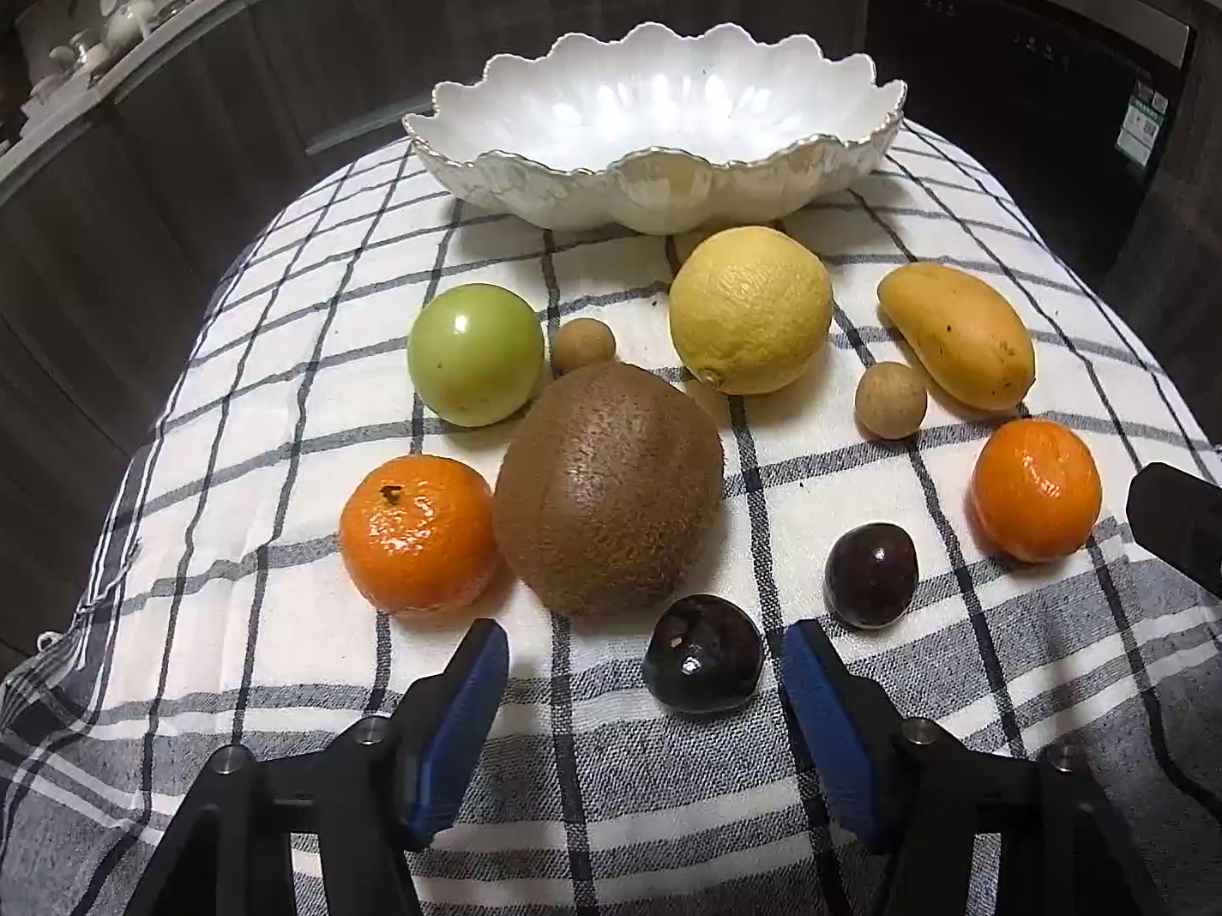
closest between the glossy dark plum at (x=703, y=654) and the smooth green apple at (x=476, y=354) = The glossy dark plum.
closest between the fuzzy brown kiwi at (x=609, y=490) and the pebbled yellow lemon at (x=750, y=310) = The fuzzy brown kiwi.
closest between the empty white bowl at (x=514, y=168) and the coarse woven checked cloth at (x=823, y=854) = The coarse woven checked cloth.
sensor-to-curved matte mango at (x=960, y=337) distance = 15.6 cm.
